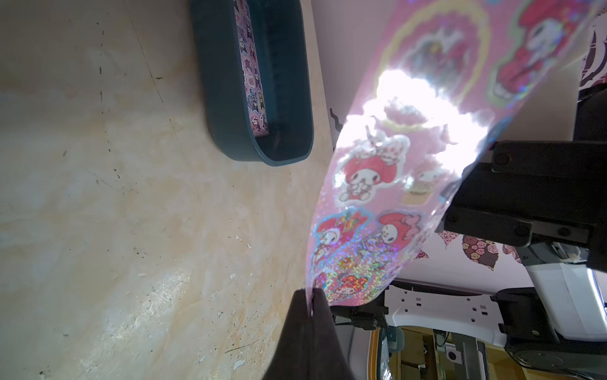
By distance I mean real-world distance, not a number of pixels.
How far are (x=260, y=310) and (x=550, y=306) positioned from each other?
0.370 m

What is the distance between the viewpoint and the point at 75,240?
138 mm

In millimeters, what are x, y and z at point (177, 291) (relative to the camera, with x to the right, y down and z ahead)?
(-120, 96, 198)

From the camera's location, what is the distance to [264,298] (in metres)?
0.319

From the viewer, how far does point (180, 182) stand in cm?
20.4

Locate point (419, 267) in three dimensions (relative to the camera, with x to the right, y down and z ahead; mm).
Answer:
(422, 292, 781)

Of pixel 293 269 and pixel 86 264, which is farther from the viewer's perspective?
pixel 293 269

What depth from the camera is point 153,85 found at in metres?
0.184

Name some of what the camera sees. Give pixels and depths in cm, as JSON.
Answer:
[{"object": "storage box", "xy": [230, 98], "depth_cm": 20.7}]

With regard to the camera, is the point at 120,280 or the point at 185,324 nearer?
the point at 120,280

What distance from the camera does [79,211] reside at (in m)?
0.140

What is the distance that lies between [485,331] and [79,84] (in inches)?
23.00

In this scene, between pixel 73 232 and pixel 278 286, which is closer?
pixel 73 232

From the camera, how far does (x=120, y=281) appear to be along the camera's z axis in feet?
0.522

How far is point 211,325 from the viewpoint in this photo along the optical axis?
0.761 ft

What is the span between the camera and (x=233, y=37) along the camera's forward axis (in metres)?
0.191

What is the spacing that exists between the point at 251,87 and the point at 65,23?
0.174 m

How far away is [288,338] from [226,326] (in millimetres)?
234
